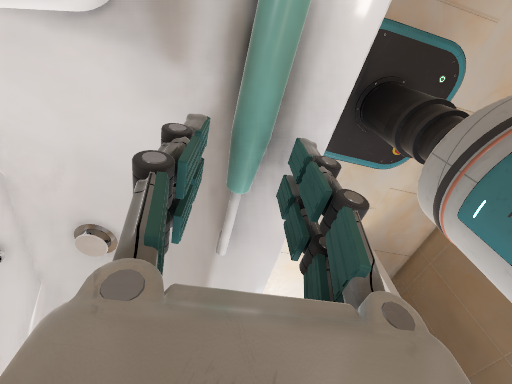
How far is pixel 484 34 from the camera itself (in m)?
0.92

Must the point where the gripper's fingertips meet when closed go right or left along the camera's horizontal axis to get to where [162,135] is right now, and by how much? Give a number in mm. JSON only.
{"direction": "left", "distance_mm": 39}

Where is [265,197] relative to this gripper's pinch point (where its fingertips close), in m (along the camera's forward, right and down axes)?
(0.067, 0.014, 0.015)

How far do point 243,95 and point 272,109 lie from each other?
19mm

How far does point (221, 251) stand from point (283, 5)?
180mm

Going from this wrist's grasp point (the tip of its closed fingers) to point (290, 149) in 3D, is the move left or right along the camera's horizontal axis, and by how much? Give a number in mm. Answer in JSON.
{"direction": "right", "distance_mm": 33}

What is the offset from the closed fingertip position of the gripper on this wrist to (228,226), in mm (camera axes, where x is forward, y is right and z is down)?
(54, -17, 39)

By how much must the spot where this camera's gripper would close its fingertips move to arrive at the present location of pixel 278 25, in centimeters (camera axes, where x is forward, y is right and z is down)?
(-2.5, 1.7, -7.3)

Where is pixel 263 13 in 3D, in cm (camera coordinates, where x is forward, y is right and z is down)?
(12.3, 0.4, -9.1)

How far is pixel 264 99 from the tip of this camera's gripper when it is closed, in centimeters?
4.5

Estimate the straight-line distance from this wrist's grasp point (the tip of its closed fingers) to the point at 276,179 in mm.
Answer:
61

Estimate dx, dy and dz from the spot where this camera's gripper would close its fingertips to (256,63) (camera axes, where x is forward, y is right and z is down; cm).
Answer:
(-1.5, 0.6, -6.0)

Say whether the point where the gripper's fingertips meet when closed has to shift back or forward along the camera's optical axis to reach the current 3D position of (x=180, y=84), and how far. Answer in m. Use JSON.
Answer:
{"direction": "forward", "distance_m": 0.024}

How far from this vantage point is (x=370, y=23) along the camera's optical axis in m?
0.15

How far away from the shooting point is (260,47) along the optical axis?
0.13m

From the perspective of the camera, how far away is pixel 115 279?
4.8 centimetres

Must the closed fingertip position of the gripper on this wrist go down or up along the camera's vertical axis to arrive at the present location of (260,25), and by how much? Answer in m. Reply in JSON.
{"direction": "up", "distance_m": 0.076}

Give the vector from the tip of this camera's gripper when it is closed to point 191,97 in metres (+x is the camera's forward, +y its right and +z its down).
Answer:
(0.034, -0.043, -0.060)

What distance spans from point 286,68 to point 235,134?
0.05m

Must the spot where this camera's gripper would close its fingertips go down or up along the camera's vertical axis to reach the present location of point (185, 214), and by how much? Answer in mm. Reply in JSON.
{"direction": "down", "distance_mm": 22}
